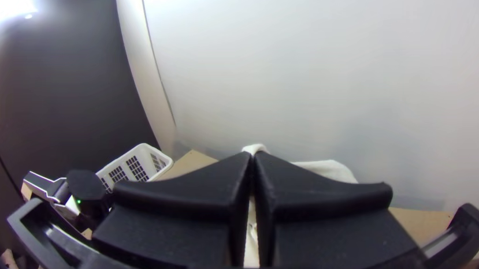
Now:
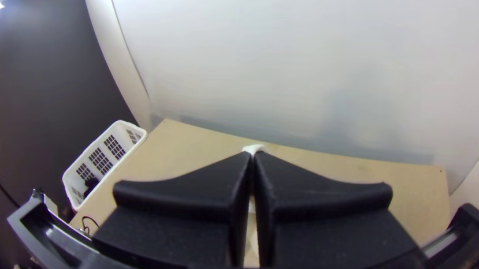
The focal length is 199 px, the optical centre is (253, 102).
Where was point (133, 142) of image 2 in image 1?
[157, 167]
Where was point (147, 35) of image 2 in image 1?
[180, 67]
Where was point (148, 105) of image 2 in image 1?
[173, 132]
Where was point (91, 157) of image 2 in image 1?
[111, 174]
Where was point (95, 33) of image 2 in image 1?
[125, 53]
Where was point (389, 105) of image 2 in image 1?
[406, 155]
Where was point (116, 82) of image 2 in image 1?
[142, 104]
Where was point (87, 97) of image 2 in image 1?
[112, 113]
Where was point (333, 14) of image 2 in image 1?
[363, 71]
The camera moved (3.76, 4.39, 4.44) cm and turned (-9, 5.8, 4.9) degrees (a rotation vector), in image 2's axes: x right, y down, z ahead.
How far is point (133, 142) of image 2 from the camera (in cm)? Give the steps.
Same point in image 1: (157, 167)
Lens distortion: too large to triangulate
Estimated depth ≈ 103.4 cm
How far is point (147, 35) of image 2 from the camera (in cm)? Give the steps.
Same point in image 1: (180, 67)
Lens distortion: too large to triangulate
Estimated depth ≈ 86.6 cm
